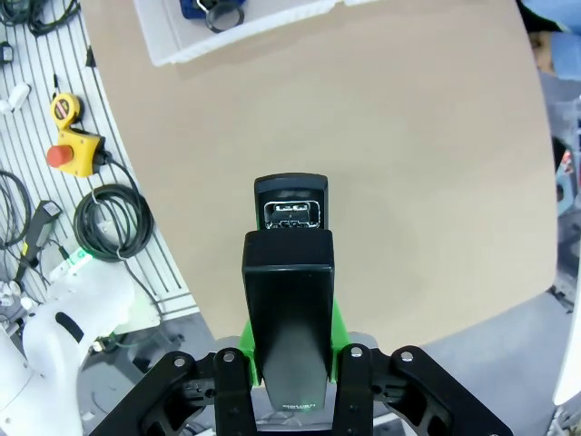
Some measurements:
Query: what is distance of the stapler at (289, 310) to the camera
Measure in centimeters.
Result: I'd estimate 9.8 centimeters.
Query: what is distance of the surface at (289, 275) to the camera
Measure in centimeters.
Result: I'd estimate 9.2 centimeters.
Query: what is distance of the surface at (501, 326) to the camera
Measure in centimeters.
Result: I'd estimate 151.5 centimeters.
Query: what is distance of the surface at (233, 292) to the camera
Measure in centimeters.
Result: I'd estimate 46.8 centimeters.
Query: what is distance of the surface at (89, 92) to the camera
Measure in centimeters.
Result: I'd estimate 49.9 centimeters.
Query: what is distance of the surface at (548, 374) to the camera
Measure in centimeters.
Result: I'd estimate 167.9 centimeters.
